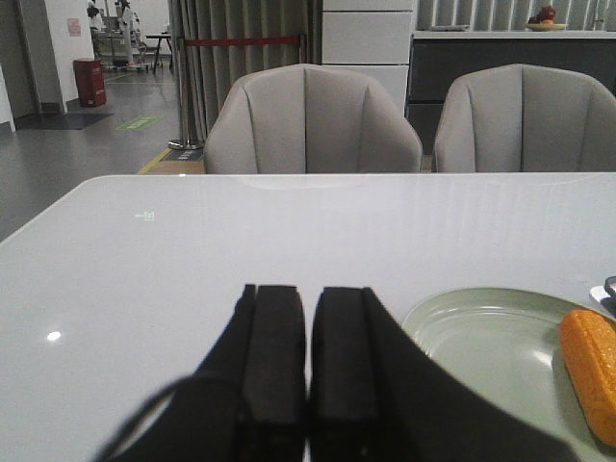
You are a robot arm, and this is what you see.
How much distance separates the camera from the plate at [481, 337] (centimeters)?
40.7 cm.

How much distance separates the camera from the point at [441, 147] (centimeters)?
105.4 cm.

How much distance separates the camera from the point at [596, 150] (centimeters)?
107.9 cm.

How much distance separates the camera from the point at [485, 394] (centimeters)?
34.7 cm.

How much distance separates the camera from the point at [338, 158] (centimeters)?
111.8 cm.

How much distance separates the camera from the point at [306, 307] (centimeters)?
46.5 cm.

